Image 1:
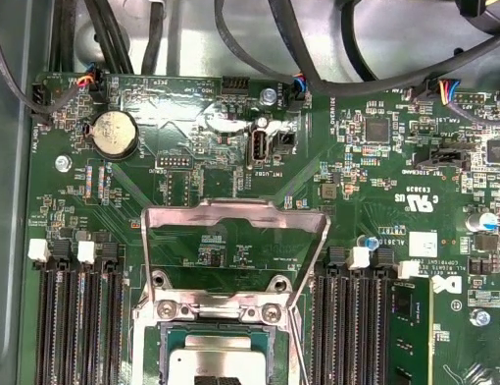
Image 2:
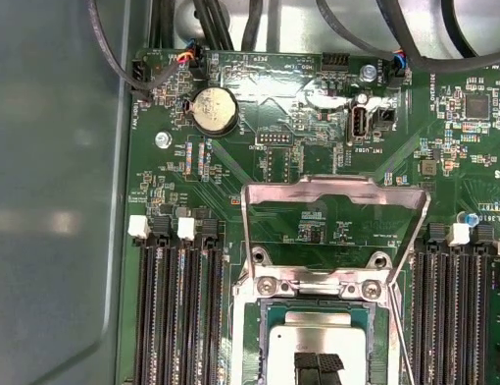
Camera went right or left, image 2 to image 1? right
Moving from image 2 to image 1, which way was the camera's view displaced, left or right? right
